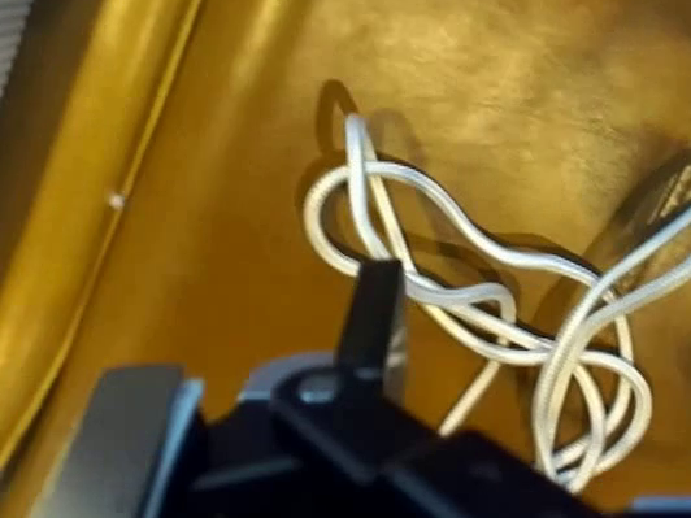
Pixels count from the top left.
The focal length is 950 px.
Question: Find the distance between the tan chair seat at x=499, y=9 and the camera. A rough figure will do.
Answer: about 382 millimetres

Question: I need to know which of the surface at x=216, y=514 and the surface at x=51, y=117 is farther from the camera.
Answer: the surface at x=51, y=117

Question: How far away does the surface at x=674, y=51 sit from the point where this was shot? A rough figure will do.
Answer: about 376 millimetres

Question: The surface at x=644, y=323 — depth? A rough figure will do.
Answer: about 411 millimetres

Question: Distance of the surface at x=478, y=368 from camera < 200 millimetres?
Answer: no

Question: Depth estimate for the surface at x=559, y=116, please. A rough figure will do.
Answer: about 392 millimetres

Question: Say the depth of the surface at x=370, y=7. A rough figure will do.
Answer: about 390 millimetres

